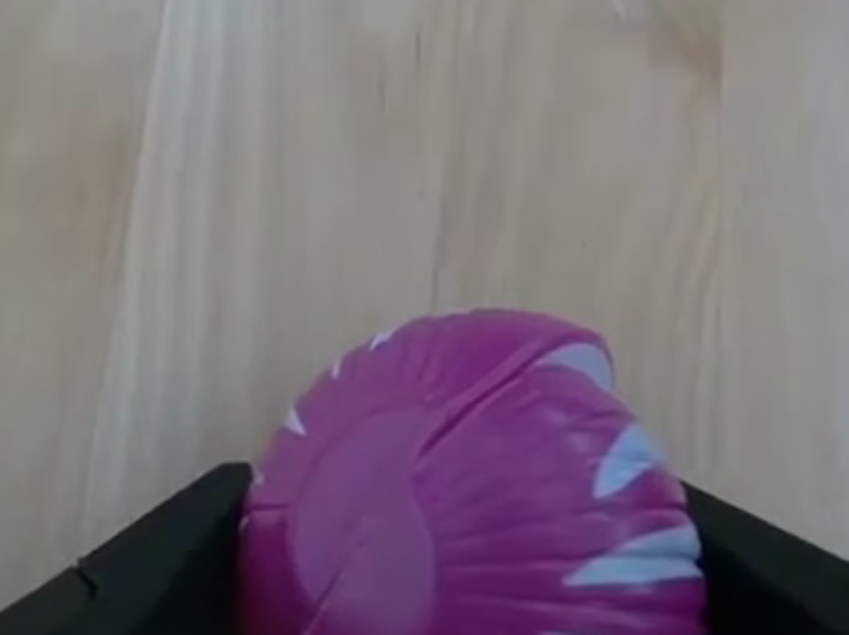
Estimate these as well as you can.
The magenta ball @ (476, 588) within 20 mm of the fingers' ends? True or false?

false

